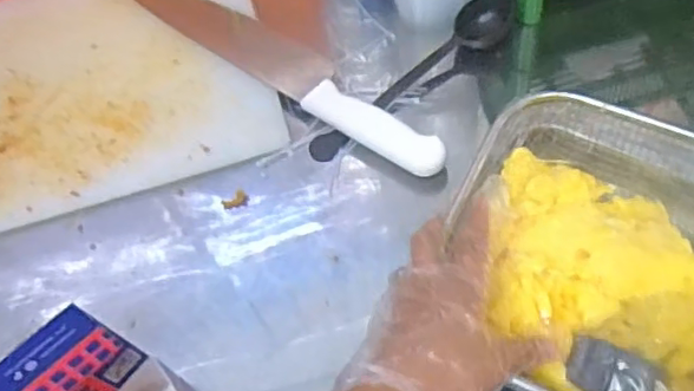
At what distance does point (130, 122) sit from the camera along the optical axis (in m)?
0.611

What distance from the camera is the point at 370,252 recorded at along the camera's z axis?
0.535 metres

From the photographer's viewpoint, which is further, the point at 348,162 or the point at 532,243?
the point at 348,162

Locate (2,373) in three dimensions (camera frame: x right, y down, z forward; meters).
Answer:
(-0.166, 0.087, 0.364)

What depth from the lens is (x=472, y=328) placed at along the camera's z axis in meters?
0.386

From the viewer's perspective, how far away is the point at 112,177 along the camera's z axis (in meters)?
0.581

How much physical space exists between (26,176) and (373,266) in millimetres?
290

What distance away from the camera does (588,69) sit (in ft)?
2.366

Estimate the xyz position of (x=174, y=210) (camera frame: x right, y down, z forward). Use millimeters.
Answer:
(-133, 12, 570)

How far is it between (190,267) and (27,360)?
0.609 ft

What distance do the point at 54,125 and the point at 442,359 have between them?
406mm

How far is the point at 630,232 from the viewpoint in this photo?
46.1 cm

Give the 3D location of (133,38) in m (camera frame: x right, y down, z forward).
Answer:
(-0.187, -0.140, 0.646)

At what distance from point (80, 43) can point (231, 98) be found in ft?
0.521

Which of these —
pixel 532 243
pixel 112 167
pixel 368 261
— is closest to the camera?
pixel 532 243

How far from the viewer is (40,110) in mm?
621

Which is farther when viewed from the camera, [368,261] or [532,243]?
[368,261]

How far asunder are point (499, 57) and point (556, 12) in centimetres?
6.9

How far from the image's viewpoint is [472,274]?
0.424m

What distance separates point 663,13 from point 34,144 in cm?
60.4

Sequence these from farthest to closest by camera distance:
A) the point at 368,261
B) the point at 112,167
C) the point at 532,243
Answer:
the point at 112,167, the point at 368,261, the point at 532,243

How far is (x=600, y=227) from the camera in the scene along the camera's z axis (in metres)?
0.463
